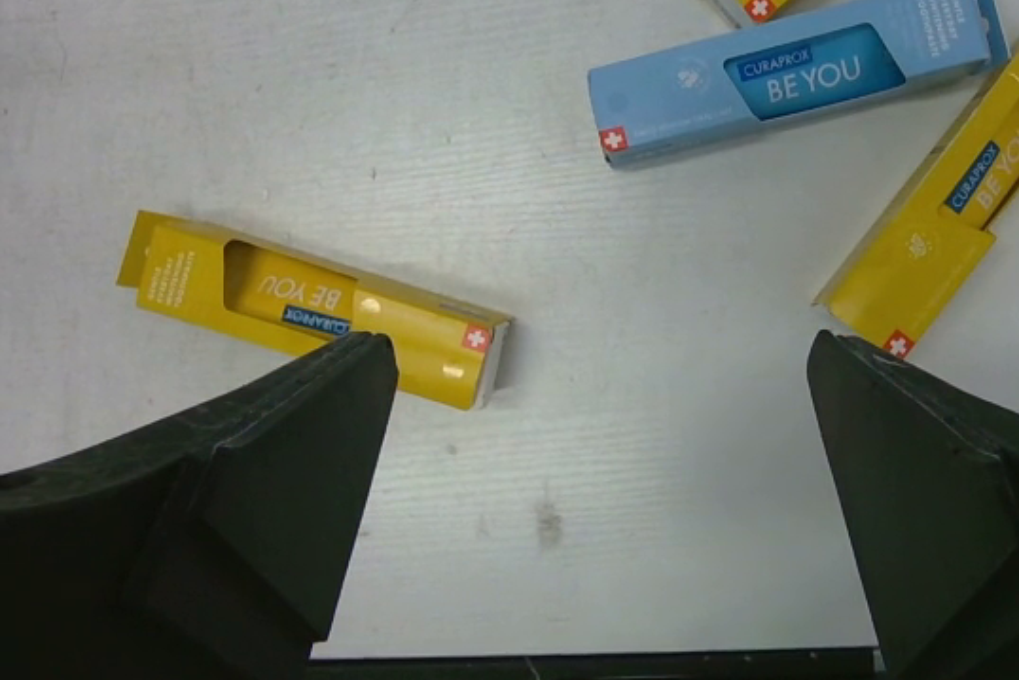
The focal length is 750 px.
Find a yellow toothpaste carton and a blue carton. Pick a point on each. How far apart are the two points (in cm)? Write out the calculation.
Yellow toothpaste carton: pixel (923, 247), depth ≈ 28.9 cm
Blue carton: pixel (898, 42), depth ≈ 29.5 cm
Gap in the image plane ≈ 8.2 cm
Depth gap = 29.5 - 28.9 = 0.6 cm
Distance = √(gap in the image plane² + depth gap²) = √(8.2² + 0.6²) = 8.2 cm
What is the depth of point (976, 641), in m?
0.08
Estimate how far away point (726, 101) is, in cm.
30.0
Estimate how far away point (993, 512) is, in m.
0.08
